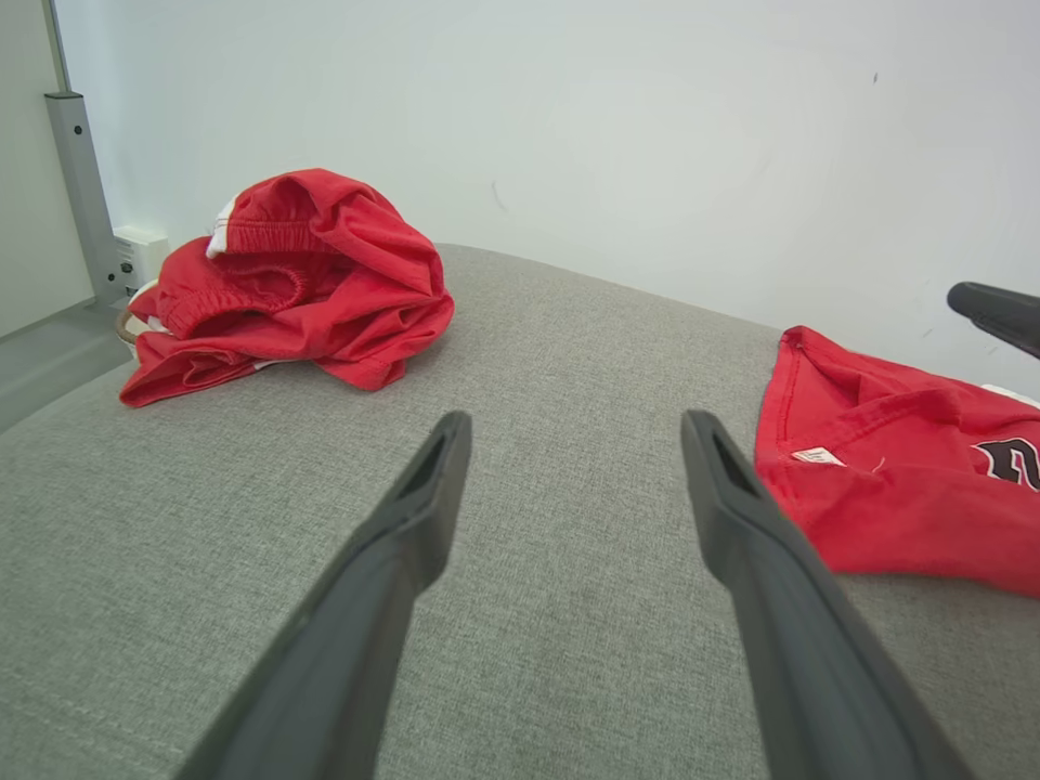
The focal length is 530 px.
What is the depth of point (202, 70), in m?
0.699
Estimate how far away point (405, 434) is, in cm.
26.8
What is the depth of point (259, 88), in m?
0.691
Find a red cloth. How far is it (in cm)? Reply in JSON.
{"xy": [312, 283], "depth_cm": 30.3}
